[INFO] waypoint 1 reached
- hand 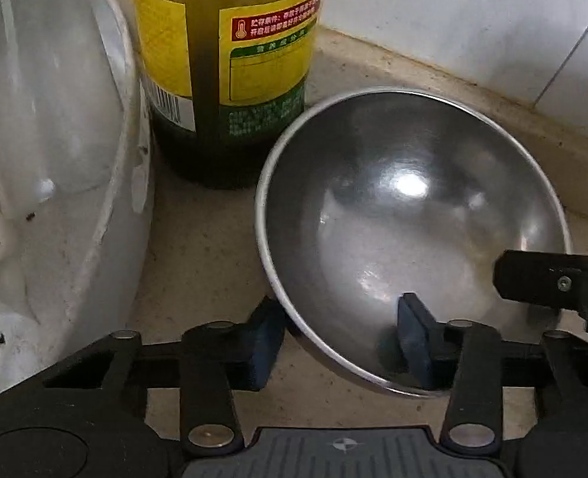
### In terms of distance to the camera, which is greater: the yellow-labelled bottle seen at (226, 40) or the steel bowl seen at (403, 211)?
The steel bowl

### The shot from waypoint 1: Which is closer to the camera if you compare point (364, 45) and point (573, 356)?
Point (573, 356)

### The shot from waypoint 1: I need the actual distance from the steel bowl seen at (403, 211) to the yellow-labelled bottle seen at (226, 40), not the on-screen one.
9.2cm

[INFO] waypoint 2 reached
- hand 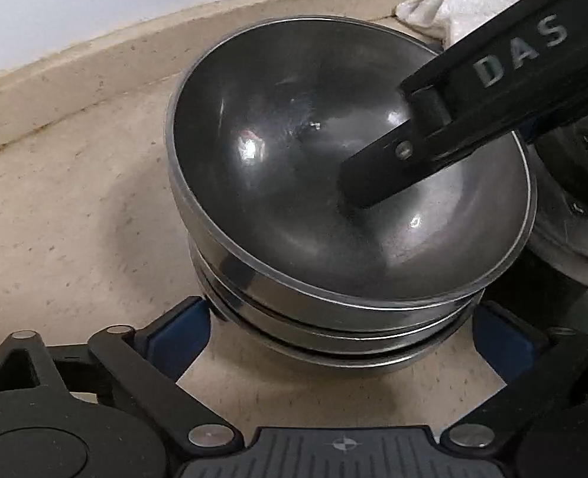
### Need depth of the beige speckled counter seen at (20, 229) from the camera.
20.6cm

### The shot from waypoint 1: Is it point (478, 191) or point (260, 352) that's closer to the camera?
Point (260, 352)

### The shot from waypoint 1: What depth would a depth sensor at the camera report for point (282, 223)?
14.6cm

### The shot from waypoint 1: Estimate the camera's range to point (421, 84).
17.6cm

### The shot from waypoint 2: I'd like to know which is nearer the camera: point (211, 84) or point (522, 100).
Point (522, 100)

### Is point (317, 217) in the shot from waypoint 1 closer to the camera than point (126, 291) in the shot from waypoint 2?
Yes

